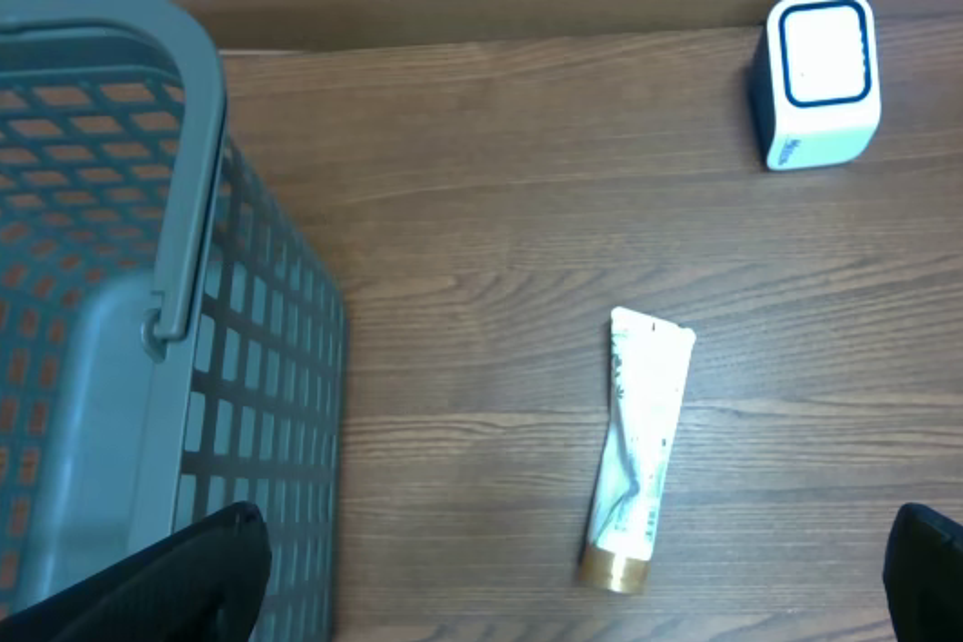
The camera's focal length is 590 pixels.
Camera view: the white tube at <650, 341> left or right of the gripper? right
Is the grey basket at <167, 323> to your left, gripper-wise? Yes.
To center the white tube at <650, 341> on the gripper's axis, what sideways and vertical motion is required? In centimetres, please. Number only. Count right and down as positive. 6.6, 14.5
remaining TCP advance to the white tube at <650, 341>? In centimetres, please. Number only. 34.8
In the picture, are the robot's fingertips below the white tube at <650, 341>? Yes.
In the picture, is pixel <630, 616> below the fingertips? Yes.
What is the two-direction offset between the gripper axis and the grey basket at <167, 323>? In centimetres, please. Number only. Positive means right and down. -15.5, 2.6
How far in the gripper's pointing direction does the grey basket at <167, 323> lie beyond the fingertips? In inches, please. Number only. 5.3
